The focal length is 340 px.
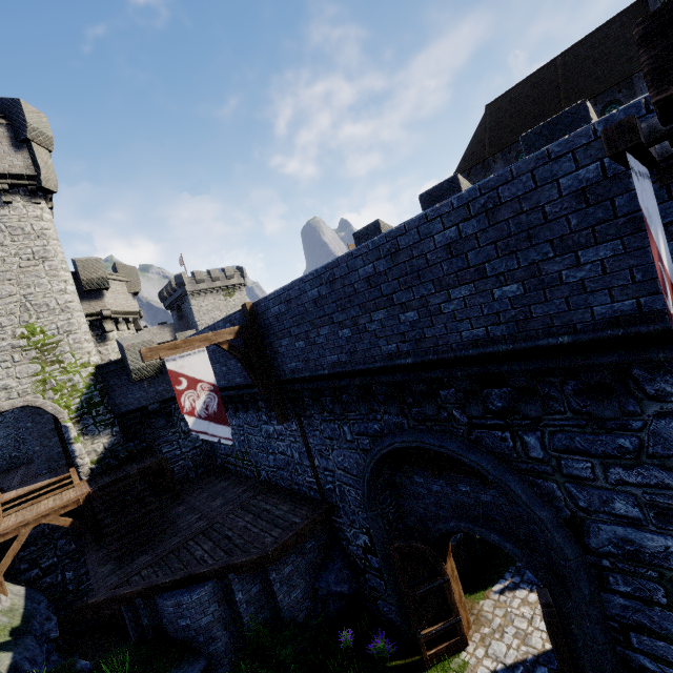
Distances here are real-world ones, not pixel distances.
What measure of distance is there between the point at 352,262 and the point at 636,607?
7.59m

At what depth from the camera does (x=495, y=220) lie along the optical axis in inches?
197

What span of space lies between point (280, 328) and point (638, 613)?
9138 millimetres

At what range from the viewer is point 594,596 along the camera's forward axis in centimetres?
563

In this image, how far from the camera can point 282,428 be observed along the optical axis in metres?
12.2

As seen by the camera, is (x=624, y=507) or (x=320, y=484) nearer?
(x=624, y=507)

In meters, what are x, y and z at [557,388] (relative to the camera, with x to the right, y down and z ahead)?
(3.55, 0.83, 5.39)

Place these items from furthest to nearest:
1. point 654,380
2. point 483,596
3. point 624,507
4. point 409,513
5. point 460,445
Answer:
point 483,596, point 409,513, point 460,445, point 624,507, point 654,380

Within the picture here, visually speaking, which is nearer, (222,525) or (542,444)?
(542,444)

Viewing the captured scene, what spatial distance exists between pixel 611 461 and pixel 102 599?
13.0m

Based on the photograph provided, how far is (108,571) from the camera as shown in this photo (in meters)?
10.9

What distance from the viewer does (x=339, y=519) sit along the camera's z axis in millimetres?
10984

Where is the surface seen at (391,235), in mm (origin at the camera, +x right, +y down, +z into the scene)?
(1044, -1919, 6363)

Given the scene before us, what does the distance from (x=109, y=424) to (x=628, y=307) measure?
19765 mm

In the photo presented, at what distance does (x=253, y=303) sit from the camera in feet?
34.8

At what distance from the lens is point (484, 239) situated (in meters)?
5.18

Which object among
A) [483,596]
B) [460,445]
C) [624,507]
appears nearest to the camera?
[624,507]

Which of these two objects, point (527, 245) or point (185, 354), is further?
point (185, 354)

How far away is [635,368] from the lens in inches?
182

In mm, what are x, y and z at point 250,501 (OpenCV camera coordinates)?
(-3295, 6327, 12938)

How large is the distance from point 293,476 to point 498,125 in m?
34.0

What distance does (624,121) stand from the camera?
1.64m

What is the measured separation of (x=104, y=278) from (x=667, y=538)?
83.0 feet
